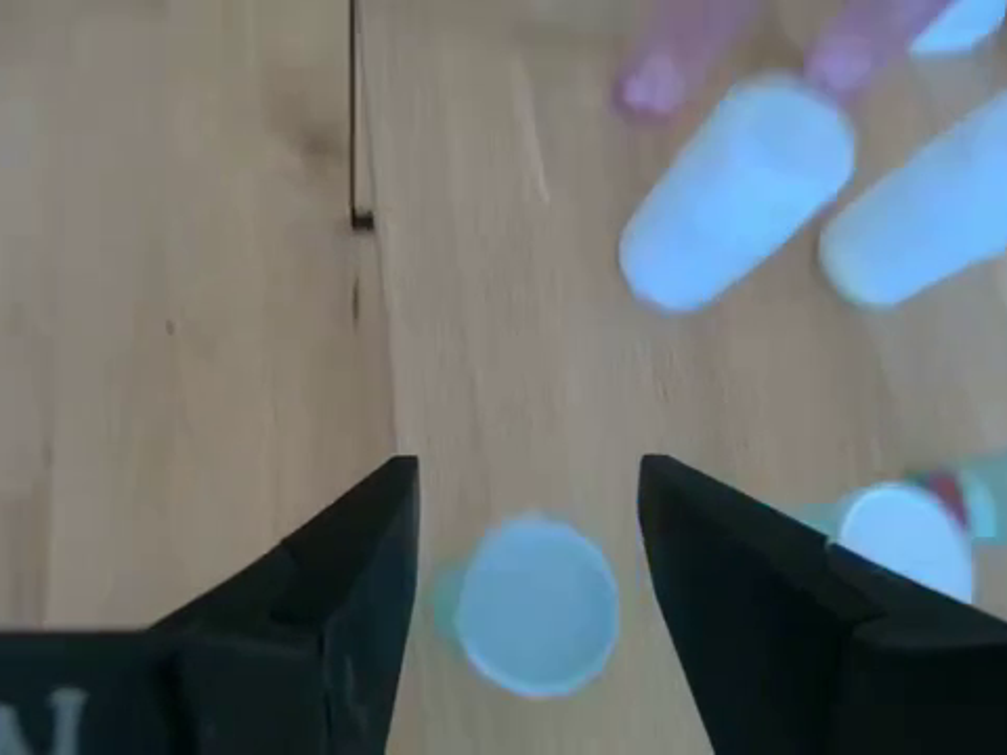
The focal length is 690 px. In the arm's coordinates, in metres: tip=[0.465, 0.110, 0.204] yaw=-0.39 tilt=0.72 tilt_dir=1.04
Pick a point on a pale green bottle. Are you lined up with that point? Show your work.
Pale green bottle: at (527, 605)
Where the gripper would land if lowered vertically: (478, 540)
Offset right in the picture ≈ 0.000 m
Offset up in the picture ≈ -0.017 m
Picture right, in the arm's axes = (cos(yaw), sin(yaw)) = (cos(-0.39), sin(-0.39)) = (0.925, -0.380)
Picture up, in the arm's axes = (-sin(yaw), cos(yaw)) = (0.380, 0.925)
Move = offset right * picture right + offset up * picture up = 0.000 * (0.925, -0.380) + (-0.017) * (0.380, 0.925) = (-0.006, -0.016) m
Goal = tip + move = (0.465, 0.110) + (-0.006, -0.016) = (0.459, 0.094) m
Distance to move = sqrt((-0.006)^2 + (-0.016)^2) = 0.017 m
Lined up (within 0.02 m)? 0.017 < 0.02, so yes
